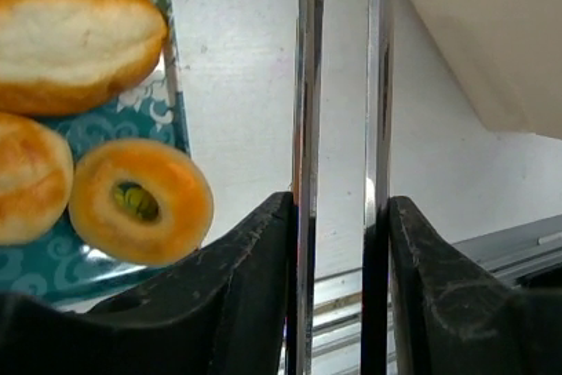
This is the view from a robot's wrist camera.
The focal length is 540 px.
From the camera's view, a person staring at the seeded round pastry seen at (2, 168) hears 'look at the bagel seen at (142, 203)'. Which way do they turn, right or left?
right

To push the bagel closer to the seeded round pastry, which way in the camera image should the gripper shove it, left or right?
left

